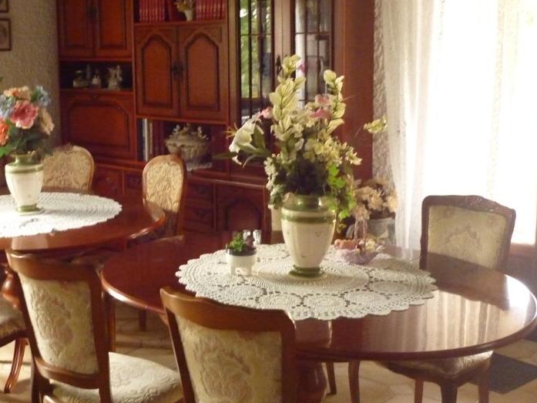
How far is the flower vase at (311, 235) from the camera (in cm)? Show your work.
Opposite edges: (308, 195), (308, 277)
True size ≈ 24.9 cm
Size in pixels = 277 - 195 = 82 px
Focal length ≈ 810 px
Depth = focal length · true size / size in pixels = 810 · 24.9 / 82 = 246.0 cm
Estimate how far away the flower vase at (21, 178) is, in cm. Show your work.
Opposite edges: (24, 154), (24, 212)
True size ≈ 25.8 cm
Size in pixels = 212 - 154 = 58 px
Depth = focal length · true size / size in pixels = 810 · 25.8 / 58 = 360.3 cm
